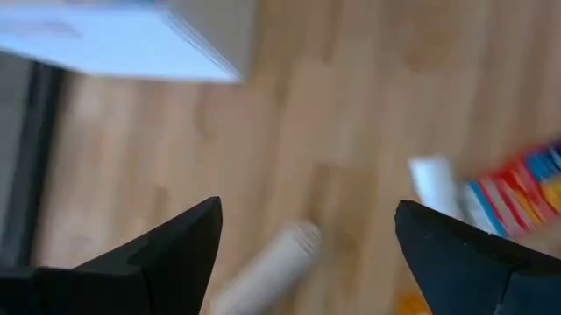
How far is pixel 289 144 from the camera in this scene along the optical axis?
37.3 centimetres

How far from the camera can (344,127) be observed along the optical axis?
0.361 meters

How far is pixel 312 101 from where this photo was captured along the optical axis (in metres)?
0.369

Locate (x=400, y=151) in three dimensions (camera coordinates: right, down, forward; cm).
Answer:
(14.4, -1.0, 34.8)

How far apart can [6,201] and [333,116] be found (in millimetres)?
512

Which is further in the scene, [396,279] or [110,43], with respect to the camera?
[396,279]

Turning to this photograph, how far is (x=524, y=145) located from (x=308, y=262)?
28.4cm

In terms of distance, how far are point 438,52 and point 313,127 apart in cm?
17.7

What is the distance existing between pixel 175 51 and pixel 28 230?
0.393 metres

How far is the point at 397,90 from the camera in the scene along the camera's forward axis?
1.150 feet

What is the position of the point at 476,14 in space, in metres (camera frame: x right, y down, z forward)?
(0.232, -0.175, 0.336)

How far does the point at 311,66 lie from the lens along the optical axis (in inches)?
14.57

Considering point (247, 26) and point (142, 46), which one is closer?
point (142, 46)

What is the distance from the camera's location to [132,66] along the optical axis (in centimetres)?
35.8

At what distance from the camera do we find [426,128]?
344 mm

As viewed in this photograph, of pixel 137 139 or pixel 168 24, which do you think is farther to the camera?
pixel 137 139

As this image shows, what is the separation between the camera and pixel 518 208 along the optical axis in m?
0.307

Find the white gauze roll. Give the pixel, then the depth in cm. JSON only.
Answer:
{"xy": [262, 271], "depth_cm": 34.3}
